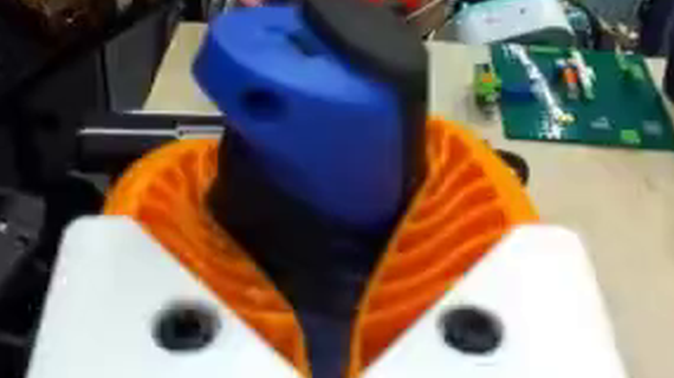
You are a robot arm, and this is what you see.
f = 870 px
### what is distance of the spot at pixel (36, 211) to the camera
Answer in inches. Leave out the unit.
16

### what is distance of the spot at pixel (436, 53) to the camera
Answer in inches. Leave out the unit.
35

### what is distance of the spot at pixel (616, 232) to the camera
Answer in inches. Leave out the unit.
28

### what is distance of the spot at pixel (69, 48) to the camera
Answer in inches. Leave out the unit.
34

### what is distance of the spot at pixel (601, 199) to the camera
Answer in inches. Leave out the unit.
29

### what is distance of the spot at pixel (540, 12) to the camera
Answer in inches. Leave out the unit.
38

